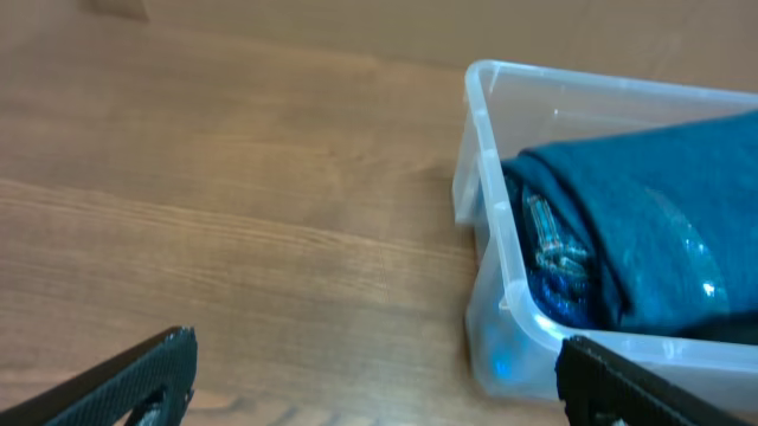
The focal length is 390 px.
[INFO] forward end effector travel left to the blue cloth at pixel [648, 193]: 6.9 inches
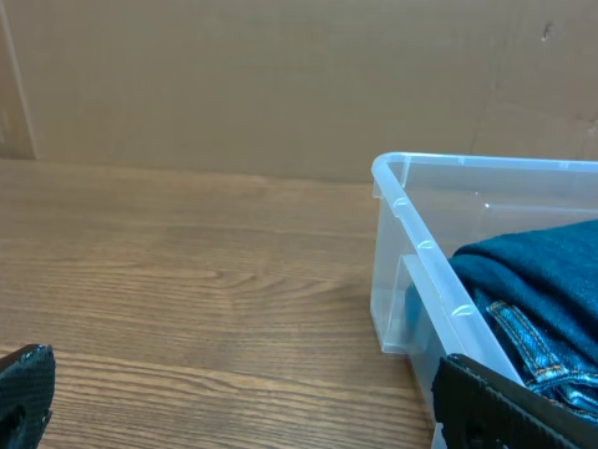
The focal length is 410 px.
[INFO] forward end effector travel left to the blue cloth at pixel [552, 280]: 4.0 inches
